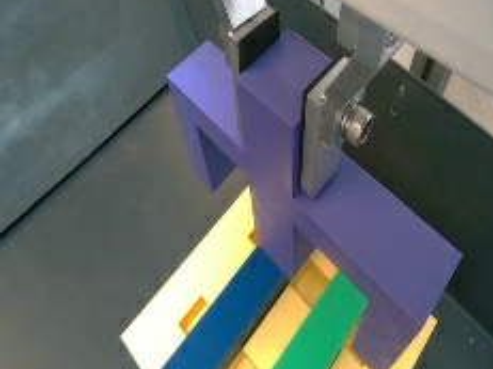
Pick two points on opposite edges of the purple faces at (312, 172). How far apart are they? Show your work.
Actual span ~ 15.8 cm
Edge pixels: (201, 45), (432, 311)
Span in the image = sqrt((432 - 201)**2 + (311 - 45)**2) = 352 px
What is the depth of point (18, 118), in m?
0.443
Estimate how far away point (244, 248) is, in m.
0.374
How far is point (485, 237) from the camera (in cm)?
32.4
